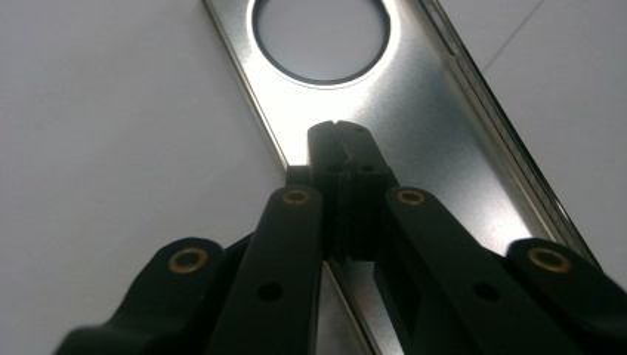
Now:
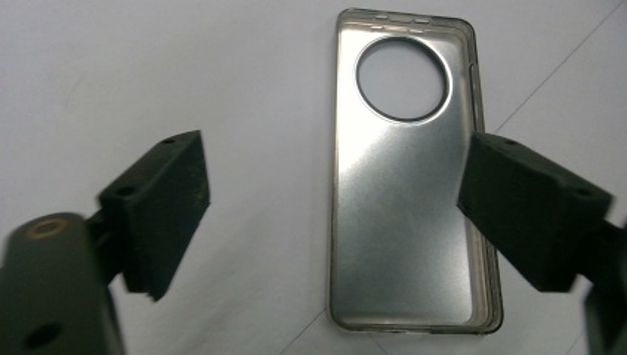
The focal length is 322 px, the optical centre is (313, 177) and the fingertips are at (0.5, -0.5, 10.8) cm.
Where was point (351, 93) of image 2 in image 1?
[261, 68]
